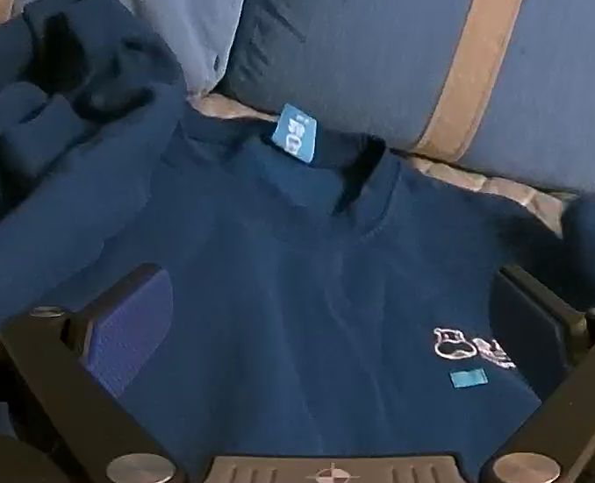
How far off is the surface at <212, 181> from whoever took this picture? 15.2 inches
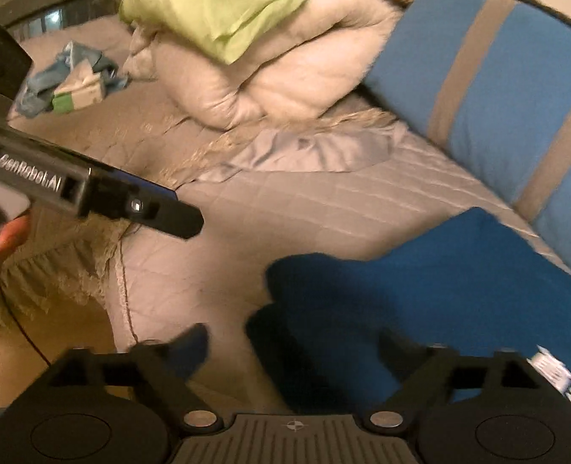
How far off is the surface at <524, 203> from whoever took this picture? 15.2 inches
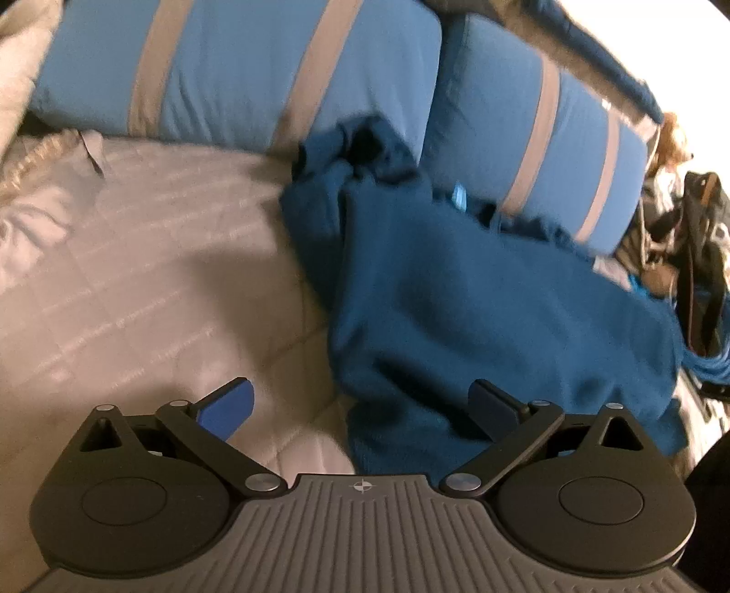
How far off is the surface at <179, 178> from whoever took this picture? 11.7 inches
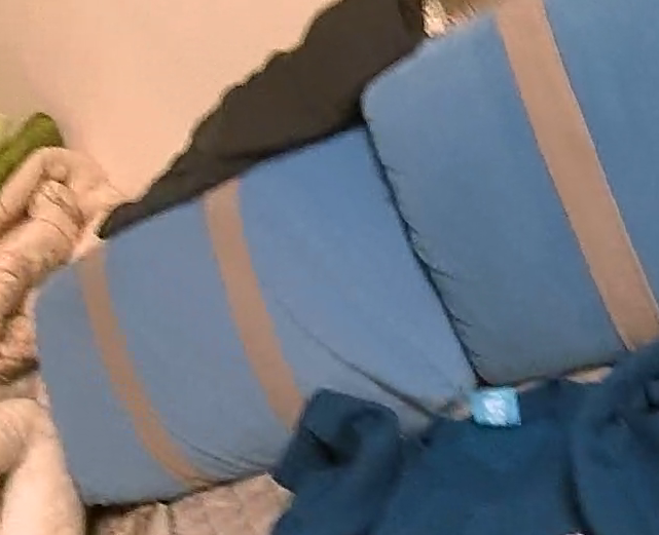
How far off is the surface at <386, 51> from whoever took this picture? 29.2 inches
